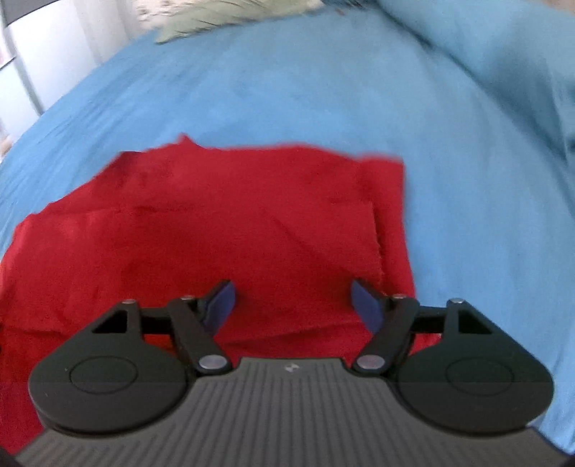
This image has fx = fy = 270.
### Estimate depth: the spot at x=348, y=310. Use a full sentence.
Along the camera's viewing axis, the spot at x=348, y=310 is 13.3 centimetres out.

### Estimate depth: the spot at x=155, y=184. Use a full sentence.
Along the camera's viewing axis, the spot at x=155, y=184 is 21.5 centimetres out.

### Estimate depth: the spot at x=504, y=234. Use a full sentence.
Along the camera's viewing axis, the spot at x=504, y=234 is 16.3 centimetres out.

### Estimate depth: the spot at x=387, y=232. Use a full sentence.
Along the camera's viewing axis, the spot at x=387, y=232 is 16.4 centimetres out.

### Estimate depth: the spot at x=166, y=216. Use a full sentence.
Along the camera's viewing axis, the spot at x=166, y=216 is 17.7 centimetres out.

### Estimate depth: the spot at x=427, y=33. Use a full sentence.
Along the camera's viewing axis, the spot at x=427, y=33 is 40.3 centimetres out.

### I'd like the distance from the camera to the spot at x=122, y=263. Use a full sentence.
The range from the camera to the spot at x=122, y=263 is 15.6 centimetres.

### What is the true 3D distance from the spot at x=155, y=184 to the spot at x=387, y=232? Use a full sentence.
As the crow flies, the spot at x=155, y=184 to the spot at x=387, y=232 is 19.3 centimetres.

